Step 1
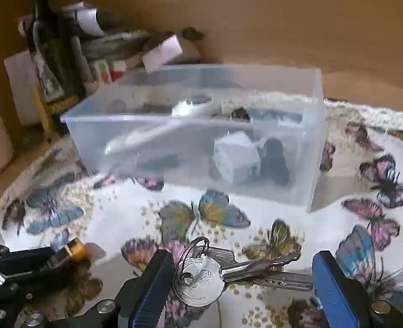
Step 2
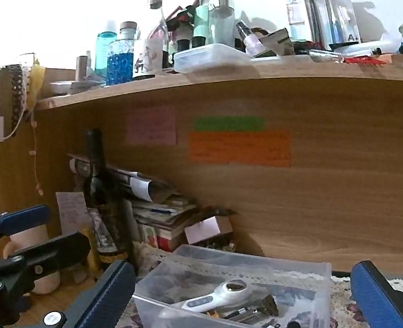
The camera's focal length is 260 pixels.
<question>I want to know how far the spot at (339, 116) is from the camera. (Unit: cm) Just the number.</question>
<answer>40.3</answer>
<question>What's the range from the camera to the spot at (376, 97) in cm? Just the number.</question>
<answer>35.7</answer>
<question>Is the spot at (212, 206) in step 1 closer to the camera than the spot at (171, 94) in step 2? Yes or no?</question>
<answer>Yes</answer>
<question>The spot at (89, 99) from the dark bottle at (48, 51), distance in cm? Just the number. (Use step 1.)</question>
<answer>14.7</answer>
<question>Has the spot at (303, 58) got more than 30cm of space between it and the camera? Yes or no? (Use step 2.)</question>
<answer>No</answer>
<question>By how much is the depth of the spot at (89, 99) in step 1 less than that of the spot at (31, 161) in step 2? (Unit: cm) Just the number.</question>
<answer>17.3</answer>
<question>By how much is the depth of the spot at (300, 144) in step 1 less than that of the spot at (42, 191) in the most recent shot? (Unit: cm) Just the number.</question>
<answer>30.7</answer>
